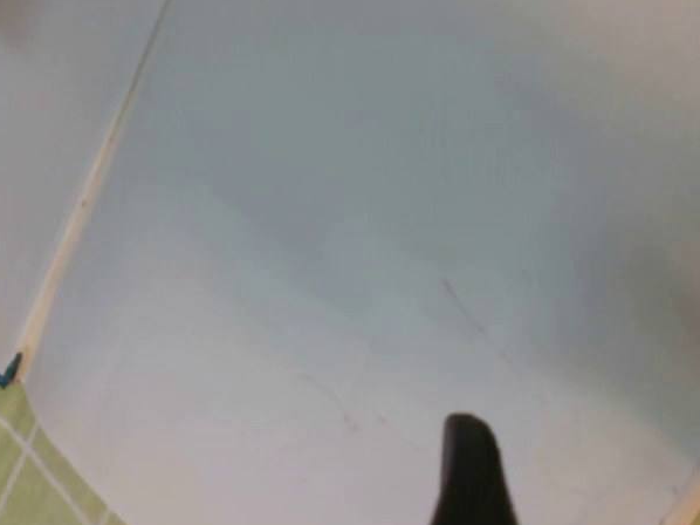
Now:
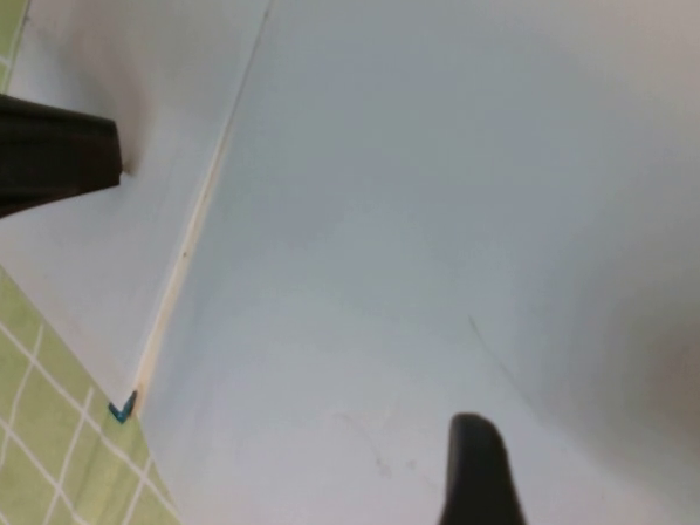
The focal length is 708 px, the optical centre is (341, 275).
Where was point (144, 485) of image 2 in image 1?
[27, 457]
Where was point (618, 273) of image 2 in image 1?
[538, 230]
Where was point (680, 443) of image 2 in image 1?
[592, 407]
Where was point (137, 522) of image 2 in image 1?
[18, 496]
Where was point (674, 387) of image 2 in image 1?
[589, 349]
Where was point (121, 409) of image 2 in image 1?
[2, 373]
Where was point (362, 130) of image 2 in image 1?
[280, 73]
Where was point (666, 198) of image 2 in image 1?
[591, 153]
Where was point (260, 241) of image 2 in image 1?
[165, 191]
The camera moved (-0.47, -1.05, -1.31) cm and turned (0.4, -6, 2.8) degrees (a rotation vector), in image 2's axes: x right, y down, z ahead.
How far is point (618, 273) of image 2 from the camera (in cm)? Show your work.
In image 1: (538, 230)
Lens distortion: small
Corrected for the turn = (538, 230) rotated by (-0.4, 6, -2.8) degrees = (618, 222)
Parallax in y = 222 - 273 = -51 px
Pixels from centre = 222 - 275 = -53 px
Depth = (focal length * move down - pixels from centre * move ahead) / parallax = (708 * (-1.05) - (-53) * (-1.31)) / (-51) = (-743.4 - 69.43) / (-51) = -812.83 / (-51) = 15.9 cm
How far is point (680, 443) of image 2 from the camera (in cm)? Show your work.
In image 1: (592, 407)
Lens distortion: small
Corrected for the turn = (592, 407) rotated by (-0.4, 6, -2.8) degrees = (686, 403)
Parallax in y = 403 - 443 = -40 px
Pixels from centre = 403 - 275 = 128 px
Depth = (focal length * move down - pixels from centre * move ahead) / parallax = (708 * (-1.05) - 128 * (-1.31)) / (-40) = (-743.4 - (-167.68)) / (-40) = -575.72 / (-40) = 14.4 cm
